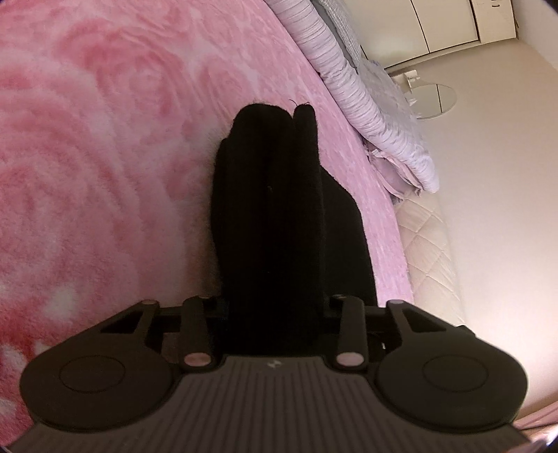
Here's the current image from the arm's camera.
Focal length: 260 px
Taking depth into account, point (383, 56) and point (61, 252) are 265.4 cm apart.
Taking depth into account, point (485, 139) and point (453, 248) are 86.3 cm apart.
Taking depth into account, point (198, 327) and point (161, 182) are 9.0 cm apart.
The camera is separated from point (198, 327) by 7.6 cm.
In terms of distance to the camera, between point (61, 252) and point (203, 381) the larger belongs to point (61, 252).
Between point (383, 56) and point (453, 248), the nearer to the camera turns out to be point (453, 248).
